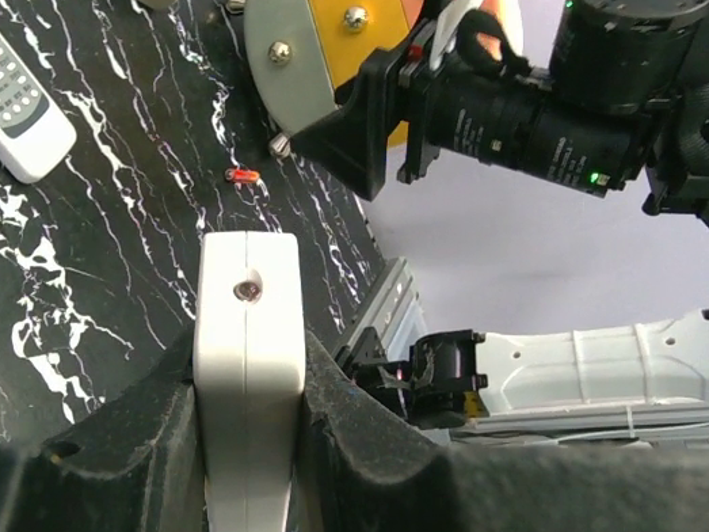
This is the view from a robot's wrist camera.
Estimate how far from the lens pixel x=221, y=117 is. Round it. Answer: Approx. 54 centimeters
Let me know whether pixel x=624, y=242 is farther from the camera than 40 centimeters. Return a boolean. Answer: True
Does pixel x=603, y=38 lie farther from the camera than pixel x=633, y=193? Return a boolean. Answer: False
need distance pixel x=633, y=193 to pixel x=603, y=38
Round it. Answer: Approx. 53 centimeters
